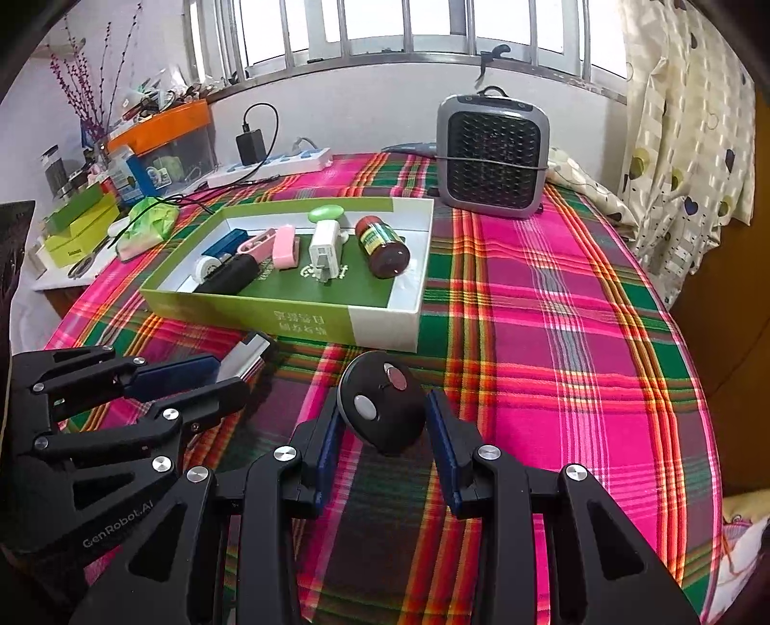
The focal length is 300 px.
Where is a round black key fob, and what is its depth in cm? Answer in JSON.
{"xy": [380, 400], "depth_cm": 10.9}
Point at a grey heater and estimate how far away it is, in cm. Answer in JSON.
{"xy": [490, 140], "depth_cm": 23.3}
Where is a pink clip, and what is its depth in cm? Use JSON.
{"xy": [287, 243], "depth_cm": 23.6}
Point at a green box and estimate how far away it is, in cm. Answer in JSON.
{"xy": [391, 326], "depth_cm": 16.4}
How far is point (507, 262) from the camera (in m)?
0.234
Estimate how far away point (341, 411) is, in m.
0.100
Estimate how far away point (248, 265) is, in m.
0.229
